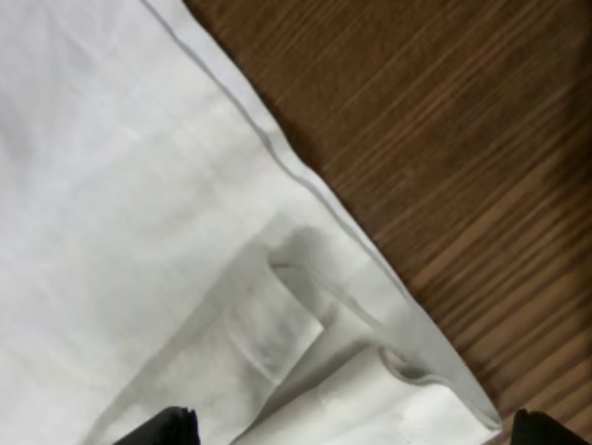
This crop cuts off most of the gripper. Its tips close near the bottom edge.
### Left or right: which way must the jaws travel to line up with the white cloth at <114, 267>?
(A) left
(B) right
(A)

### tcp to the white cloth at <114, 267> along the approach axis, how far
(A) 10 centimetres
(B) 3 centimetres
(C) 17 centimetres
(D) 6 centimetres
(A)

